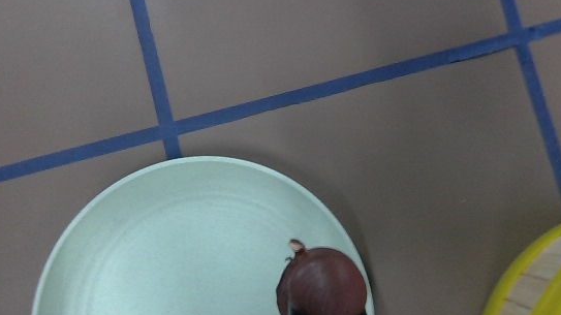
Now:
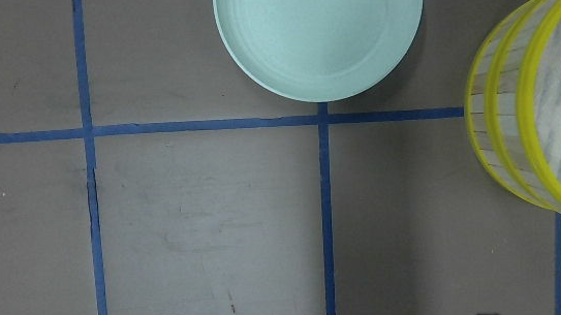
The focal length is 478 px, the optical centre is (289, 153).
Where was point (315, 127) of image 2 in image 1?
out of view
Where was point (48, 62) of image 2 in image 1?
out of view
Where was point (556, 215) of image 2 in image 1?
out of view
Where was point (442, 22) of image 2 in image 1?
[411, 306]
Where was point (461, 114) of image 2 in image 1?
out of view
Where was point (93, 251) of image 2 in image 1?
out of view
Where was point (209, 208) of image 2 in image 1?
out of view
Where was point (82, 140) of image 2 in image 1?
out of view
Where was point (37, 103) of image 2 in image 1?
out of view
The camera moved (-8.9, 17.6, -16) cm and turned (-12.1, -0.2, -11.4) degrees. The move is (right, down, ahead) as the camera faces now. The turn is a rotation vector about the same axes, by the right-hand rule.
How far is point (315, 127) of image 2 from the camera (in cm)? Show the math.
In image 1: out of view, so can't triangulate
Estimated depth ≈ 48.7 cm
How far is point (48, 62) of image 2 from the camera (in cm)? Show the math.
In image 1: out of view, so can't triangulate
Estimated depth ≈ 48.3 cm
